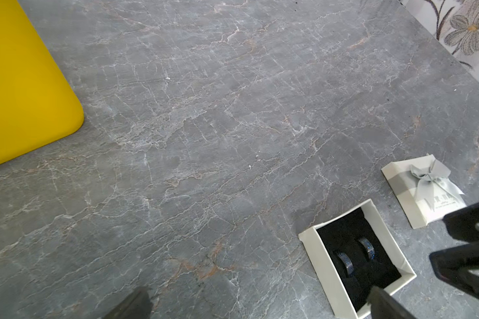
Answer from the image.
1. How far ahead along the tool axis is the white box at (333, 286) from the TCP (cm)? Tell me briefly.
Looks like 6.1 cm.
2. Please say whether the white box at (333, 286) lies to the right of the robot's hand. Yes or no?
Yes
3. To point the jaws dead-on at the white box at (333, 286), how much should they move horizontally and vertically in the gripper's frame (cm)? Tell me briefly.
The gripper should go 6.2 cm right and 7.4 cm down.
